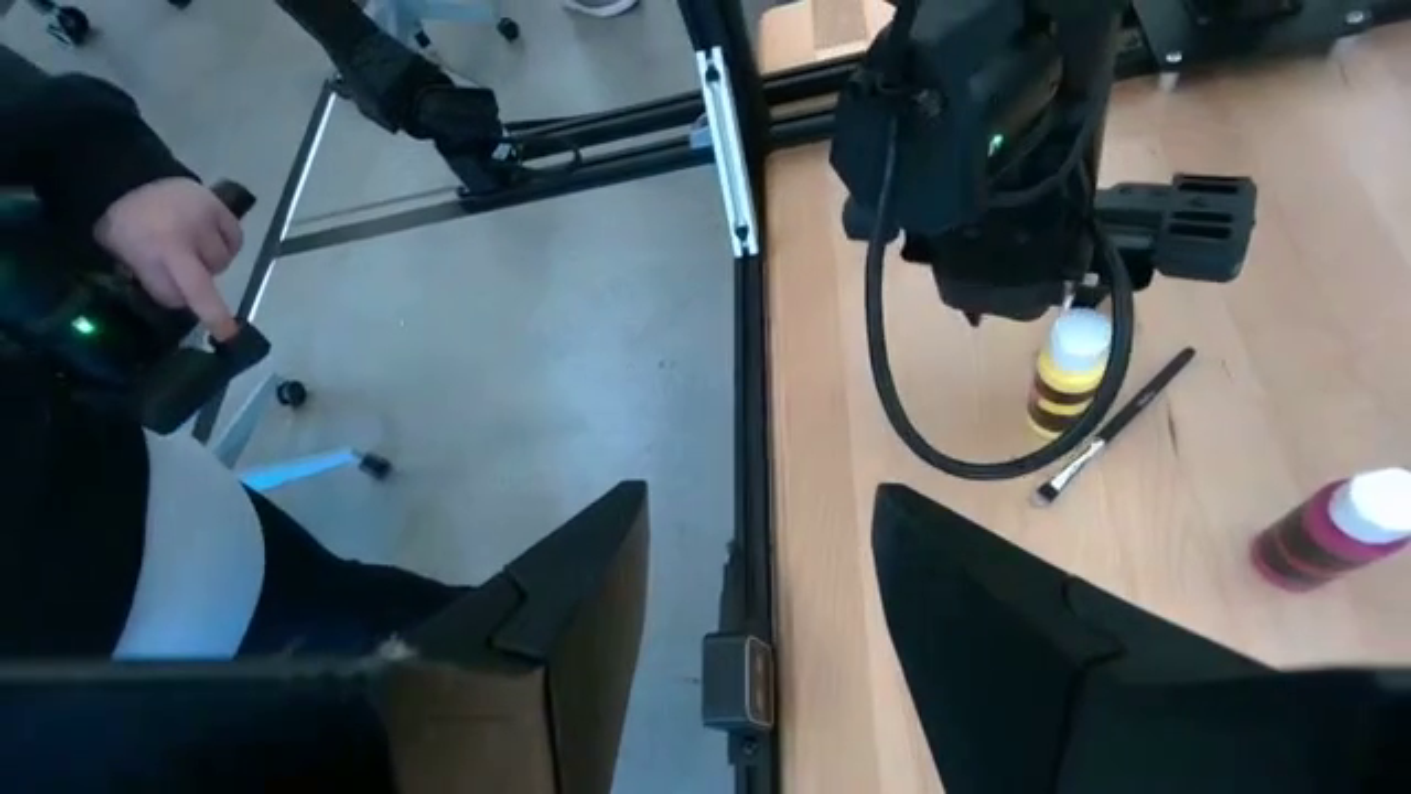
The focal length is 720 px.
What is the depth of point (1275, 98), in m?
0.492
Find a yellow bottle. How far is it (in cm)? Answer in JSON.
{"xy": [1070, 367], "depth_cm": 36.0}
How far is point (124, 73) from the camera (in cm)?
306.3
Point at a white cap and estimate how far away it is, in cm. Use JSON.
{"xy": [1370, 508], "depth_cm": 28.4}
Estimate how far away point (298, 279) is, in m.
2.071
